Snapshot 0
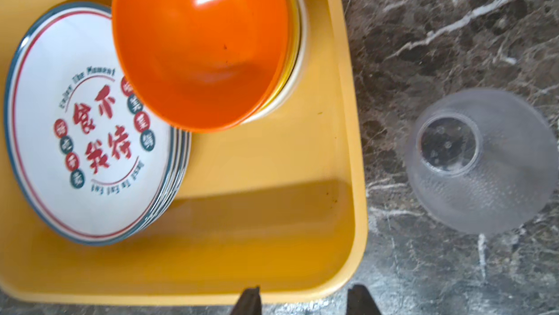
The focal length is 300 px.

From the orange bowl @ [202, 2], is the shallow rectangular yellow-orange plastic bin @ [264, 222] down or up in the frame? down
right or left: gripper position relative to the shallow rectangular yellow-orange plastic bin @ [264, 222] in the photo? right
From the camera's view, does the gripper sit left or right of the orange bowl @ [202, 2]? right
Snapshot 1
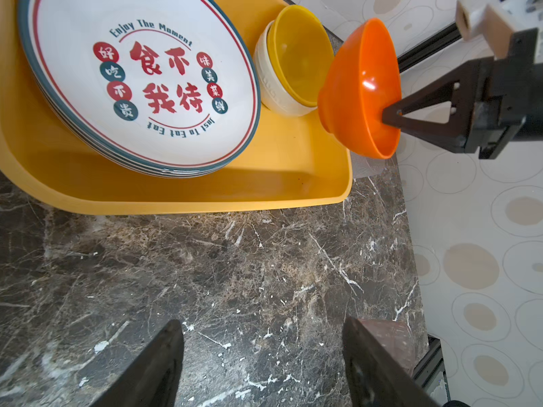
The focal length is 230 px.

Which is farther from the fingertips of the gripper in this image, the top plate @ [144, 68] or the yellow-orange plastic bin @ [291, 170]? the yellow-orange plastic bin
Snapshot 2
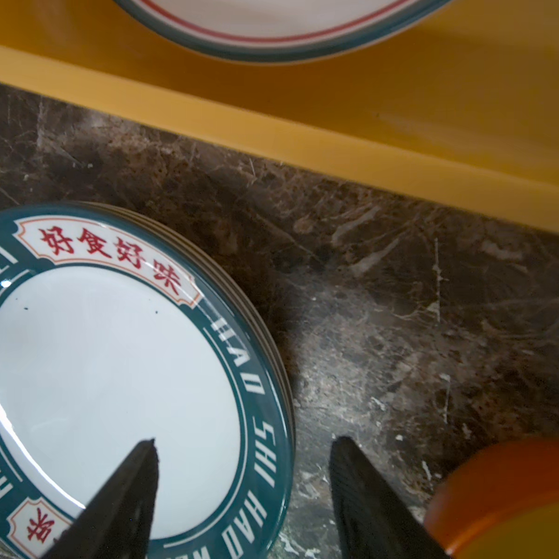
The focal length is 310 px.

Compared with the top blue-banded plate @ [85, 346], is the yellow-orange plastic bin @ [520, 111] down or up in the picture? up
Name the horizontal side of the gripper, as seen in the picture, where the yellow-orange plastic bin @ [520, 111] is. right
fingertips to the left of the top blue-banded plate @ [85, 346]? no
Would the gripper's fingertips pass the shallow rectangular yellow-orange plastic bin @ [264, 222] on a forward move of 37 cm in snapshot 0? yes
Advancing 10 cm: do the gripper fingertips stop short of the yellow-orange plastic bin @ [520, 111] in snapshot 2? no
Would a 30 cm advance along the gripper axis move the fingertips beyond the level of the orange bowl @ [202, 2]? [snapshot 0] yes
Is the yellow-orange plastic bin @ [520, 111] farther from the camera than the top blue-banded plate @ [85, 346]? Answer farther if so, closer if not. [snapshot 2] closer
